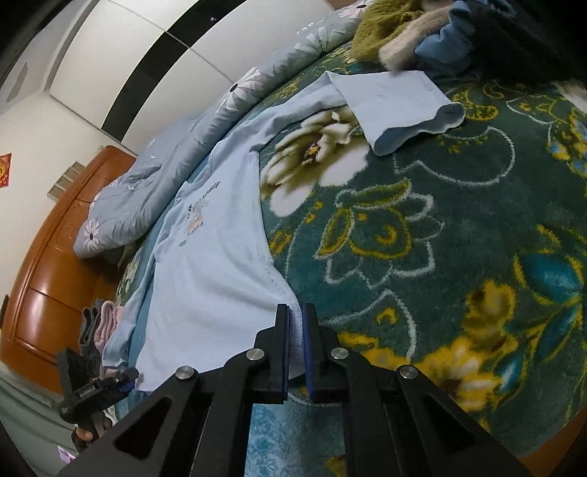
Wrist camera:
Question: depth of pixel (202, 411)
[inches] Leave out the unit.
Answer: 2.3

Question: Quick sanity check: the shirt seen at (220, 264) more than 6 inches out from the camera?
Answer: yes

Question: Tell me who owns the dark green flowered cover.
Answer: The photo doesn't show who owns the cover, so I can't tell.

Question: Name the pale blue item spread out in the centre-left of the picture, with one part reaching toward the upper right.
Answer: It is a light blue long-sleeved garment that looks like a shirt.

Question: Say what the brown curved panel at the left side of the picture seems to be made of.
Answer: It seems to be made of polished wood.

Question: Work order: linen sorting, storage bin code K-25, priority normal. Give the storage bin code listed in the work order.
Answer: K-25

